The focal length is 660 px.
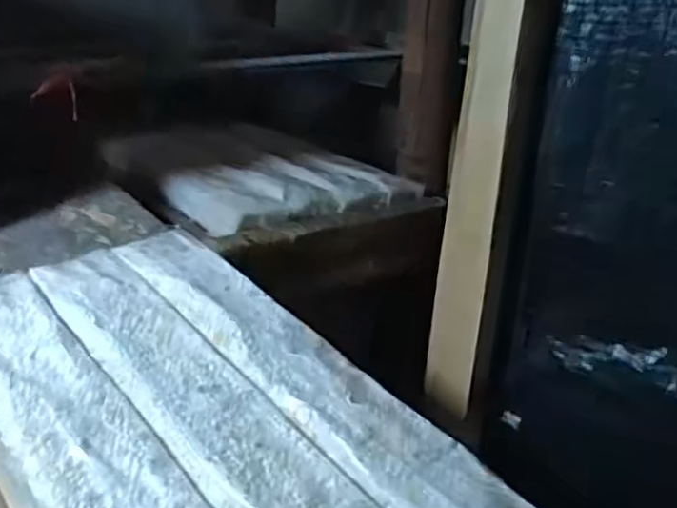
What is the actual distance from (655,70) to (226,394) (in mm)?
420

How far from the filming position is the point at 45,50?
0.795m

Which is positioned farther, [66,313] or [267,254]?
[267,254]

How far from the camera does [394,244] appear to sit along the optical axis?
2.392 feet

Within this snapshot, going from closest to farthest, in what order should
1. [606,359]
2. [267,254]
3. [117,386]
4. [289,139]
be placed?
[117,386]
[606,359]
[267,254]
[289,139]

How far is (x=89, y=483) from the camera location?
30.7 cm

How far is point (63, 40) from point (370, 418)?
0.732 metres

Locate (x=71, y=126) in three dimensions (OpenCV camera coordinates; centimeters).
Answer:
(-35.3, -16.9, 84.9)

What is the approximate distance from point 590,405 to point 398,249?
9.44 inches

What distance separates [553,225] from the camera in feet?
2.031

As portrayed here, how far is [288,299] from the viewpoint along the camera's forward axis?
0.724 metres

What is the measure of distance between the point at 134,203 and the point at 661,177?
468 mm

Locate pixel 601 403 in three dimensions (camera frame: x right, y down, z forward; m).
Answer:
(0.237, 0.136, 0.628)

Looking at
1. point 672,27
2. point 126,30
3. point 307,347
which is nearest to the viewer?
point 307,347

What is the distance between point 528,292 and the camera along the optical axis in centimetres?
65.3

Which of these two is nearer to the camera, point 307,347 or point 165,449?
point 165,449

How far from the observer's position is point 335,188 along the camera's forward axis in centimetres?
73.2

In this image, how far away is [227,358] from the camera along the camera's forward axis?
0.400 meters

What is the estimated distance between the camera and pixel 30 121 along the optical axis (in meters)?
0.795

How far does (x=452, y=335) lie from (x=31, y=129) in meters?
0.564

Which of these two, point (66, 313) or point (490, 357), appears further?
point (490, 357)

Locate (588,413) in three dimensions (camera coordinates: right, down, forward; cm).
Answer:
(22.8, 14.6, 63.5)

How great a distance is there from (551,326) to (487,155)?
0.606 feet
